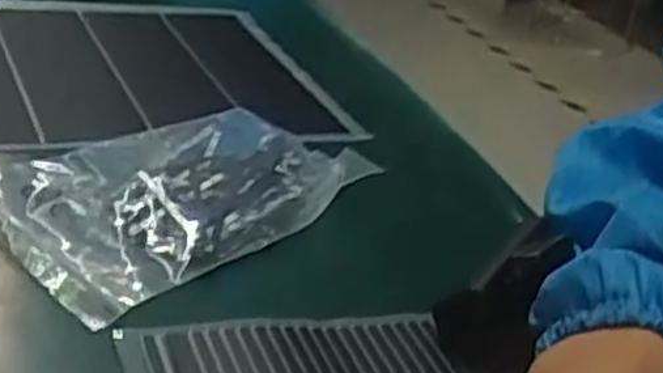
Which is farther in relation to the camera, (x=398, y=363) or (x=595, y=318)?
(x=398, y=363)

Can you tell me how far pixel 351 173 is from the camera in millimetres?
475

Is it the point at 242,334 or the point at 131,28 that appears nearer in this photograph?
the point at 242,334

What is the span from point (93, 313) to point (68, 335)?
15 millimetres

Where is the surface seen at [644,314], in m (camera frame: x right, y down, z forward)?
(0.114, 0.047, 0.332)

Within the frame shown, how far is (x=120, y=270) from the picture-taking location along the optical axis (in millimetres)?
382

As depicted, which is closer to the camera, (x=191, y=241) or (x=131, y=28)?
(x=191, y=241)

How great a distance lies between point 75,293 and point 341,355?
11.2 cm

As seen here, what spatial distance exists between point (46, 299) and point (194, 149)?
0.436 ft

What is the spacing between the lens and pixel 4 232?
0.40 meters

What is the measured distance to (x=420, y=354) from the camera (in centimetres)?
38.6

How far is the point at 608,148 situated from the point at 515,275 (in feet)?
0.31

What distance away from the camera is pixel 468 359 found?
38.1 cm

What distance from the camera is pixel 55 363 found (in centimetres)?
33.5

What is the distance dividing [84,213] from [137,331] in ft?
0.30

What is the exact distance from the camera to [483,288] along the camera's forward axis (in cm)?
37.1

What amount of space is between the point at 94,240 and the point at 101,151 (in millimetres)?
81

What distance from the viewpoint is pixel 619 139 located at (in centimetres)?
42.6

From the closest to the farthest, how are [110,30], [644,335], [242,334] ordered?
1. [644,335]
2. [242,334]
3. [110,30]

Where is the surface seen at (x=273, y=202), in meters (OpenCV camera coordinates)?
(-0.028, 0.008, 0.447)

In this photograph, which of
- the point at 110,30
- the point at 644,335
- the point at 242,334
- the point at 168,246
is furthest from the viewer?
the point at 110,30

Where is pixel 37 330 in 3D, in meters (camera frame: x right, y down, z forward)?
(-0.115, 0.056, 0.349)

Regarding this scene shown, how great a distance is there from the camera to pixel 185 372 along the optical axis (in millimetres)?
337
